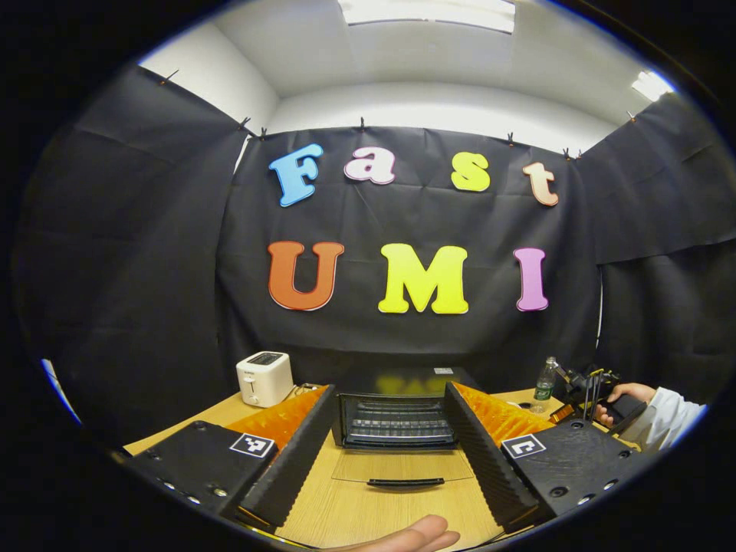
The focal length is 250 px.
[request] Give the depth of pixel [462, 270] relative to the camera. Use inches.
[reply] Approx. 32.9 in
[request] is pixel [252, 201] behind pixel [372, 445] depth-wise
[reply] Yes
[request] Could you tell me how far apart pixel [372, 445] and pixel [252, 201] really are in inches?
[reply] Approx. 41.9 in
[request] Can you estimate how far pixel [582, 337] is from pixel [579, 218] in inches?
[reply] Approx. 23.7 in
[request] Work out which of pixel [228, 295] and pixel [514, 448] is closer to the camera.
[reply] Pixel [514, 448]
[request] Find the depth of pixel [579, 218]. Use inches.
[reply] Approx. 30.0 in
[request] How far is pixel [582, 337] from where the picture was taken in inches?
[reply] Approx. 27.1 in
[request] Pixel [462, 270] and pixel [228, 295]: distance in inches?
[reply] Approx. 35.8 in
